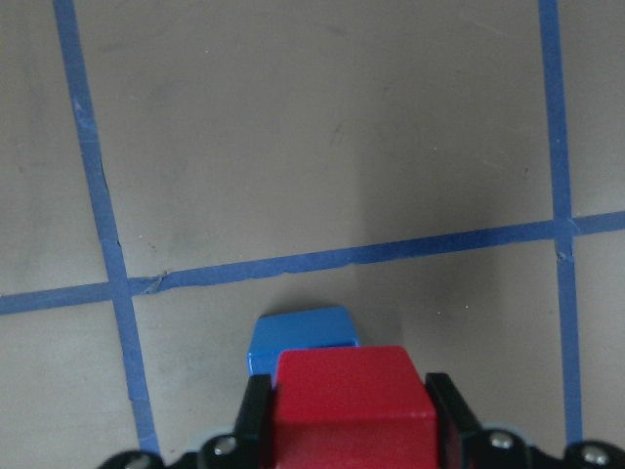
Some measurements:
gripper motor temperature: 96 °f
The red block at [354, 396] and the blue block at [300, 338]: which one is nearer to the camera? red block
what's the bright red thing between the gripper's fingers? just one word block
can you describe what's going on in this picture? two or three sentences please a black gripper at the bottom of the view is holding a red block, with a blue block partly hidden behind it. below is a plain grey surface marked with strips of blue tape that cross to form a grid.
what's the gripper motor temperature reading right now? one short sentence the gripper motor is reading 96 °f.
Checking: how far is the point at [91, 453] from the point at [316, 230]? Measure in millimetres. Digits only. 175
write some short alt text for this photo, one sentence a gripper holds a red block above a grey surface with a blue tape grid and a blue block.
